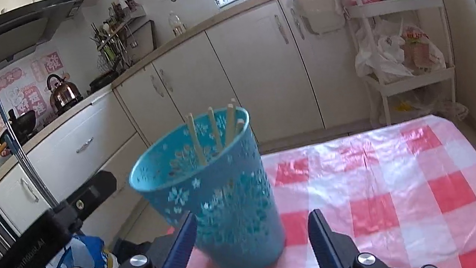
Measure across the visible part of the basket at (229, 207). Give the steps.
Actual size ≈ 18.8 cm
Edges: (171, 131), (284, 243)
Apparent size = sqrt((284 - 171)^2 + (243 - 131)^2) = 159 px
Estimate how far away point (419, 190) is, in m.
0.23
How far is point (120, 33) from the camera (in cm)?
138.7
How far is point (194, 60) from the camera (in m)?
1.05
